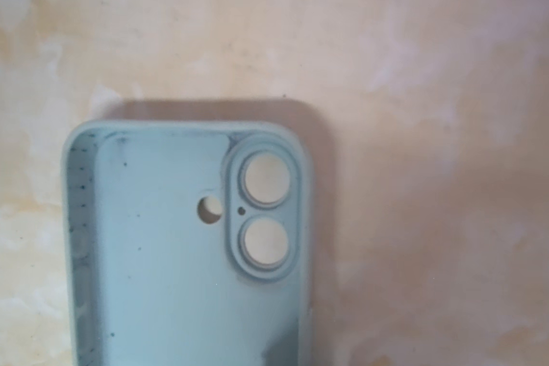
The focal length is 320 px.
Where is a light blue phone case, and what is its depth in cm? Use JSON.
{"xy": [185, 316], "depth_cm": 10.3}
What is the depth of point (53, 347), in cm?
11.5
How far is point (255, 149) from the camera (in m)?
0.09
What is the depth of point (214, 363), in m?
0.10
